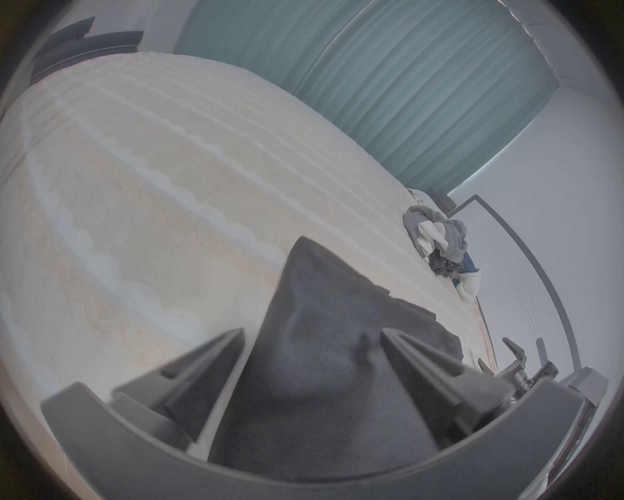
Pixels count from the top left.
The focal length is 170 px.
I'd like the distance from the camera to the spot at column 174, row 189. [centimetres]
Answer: Depth: 10.8 centimetres.
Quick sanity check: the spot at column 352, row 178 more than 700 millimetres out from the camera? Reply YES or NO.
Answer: NO
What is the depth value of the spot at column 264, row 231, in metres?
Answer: Estimated at 0.141 metres.
